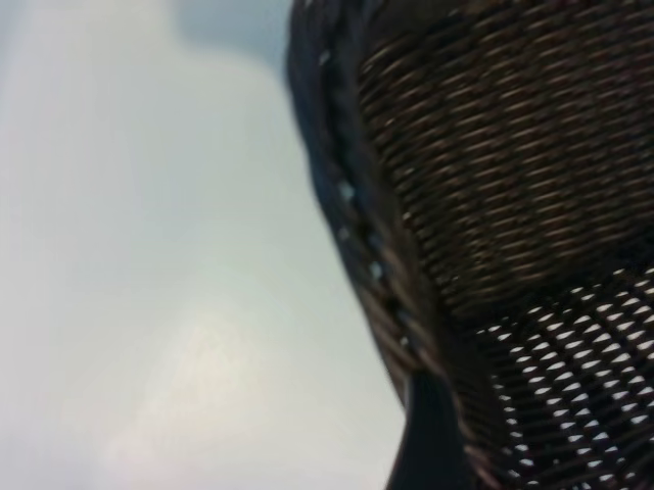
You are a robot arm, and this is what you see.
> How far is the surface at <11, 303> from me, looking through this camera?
209 millimetres
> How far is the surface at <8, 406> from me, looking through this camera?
222 millimetres
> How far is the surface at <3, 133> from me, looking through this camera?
191 millimetres
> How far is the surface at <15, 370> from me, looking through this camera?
218 millimetres
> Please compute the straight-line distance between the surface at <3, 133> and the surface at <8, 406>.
114 millimetres
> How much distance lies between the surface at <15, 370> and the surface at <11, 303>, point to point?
30 millimetres
